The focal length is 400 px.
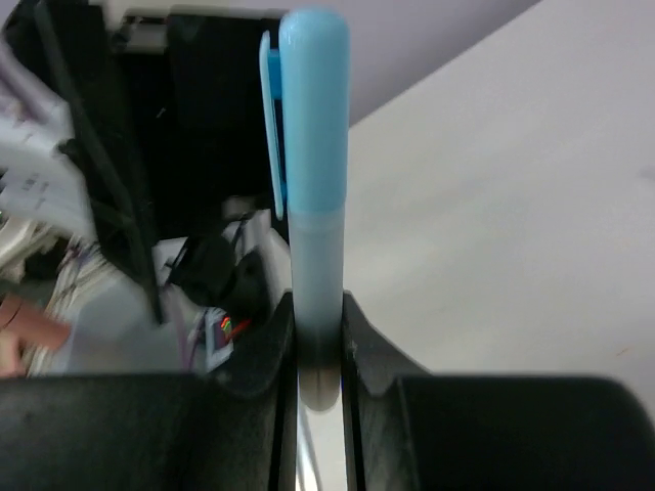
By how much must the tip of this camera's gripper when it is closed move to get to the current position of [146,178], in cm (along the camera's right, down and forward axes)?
(-7.9, -5.1, 3.0)

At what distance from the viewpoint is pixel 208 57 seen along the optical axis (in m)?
0.172

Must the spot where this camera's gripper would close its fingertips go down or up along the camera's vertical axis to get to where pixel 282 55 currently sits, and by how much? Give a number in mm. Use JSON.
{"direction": "up", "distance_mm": 60}

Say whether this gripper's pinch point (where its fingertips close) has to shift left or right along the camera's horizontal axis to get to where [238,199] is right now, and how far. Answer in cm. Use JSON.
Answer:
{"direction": "left", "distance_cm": 4.3}

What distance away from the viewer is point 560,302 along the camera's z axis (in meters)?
0.374

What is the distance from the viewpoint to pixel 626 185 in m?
0.401

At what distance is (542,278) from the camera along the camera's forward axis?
15.50 inches

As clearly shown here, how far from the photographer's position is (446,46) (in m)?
0.706

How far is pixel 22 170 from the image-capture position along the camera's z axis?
0.373 metres

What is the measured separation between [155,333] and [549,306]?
0.586 m

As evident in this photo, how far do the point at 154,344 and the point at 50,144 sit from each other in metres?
0.404

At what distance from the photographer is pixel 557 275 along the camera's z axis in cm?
38.9

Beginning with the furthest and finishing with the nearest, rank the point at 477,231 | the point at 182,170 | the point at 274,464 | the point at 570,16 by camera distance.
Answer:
the point at 570,16, the point at 477,231, the point at 182,170, the point at 274,464

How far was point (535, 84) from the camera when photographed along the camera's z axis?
0.539 m

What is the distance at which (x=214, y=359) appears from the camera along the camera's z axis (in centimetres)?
56.4

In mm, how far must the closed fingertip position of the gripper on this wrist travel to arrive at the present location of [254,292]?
427

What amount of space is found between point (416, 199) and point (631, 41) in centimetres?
32.9

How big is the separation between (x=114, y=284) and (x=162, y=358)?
29.4 centimetres

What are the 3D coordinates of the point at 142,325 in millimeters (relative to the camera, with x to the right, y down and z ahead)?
(-322, 140, 700)

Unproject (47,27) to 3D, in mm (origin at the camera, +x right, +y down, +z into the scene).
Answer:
(-95, -75, 135)

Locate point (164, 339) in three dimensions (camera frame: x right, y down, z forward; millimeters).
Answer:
(-264, 151, 650)

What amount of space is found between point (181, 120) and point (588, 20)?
62.8cm

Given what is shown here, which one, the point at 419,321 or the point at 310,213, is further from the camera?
the point at 419,321

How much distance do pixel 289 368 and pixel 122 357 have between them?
27.95 inches

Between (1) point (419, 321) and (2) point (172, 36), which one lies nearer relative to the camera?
(2) point (172, 36)

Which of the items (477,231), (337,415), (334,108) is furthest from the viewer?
(477,231)

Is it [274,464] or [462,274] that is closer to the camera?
[274,464]
